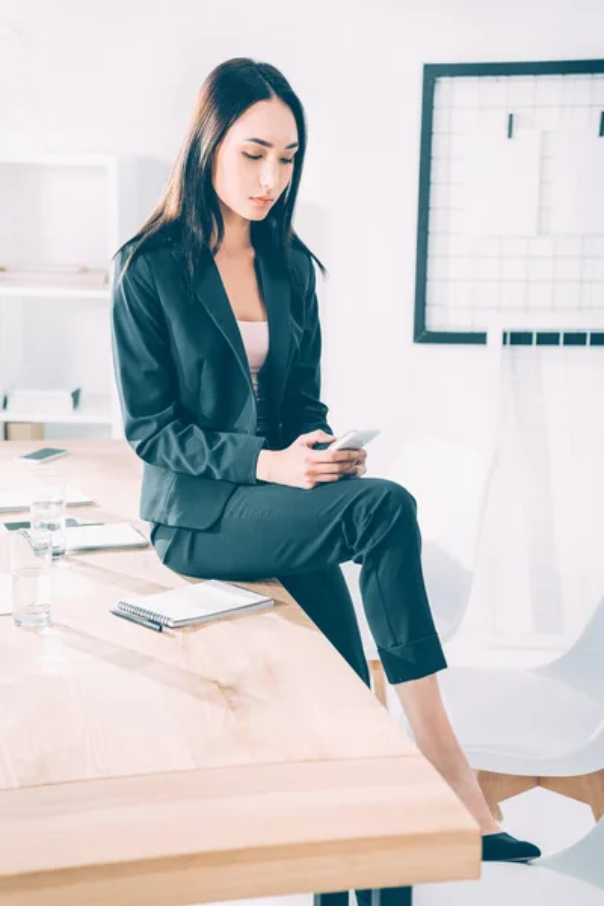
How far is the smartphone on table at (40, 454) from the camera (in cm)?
277.5
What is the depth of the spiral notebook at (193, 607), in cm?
161.1
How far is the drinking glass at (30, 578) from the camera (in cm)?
152.6
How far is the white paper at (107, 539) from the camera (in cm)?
200.6
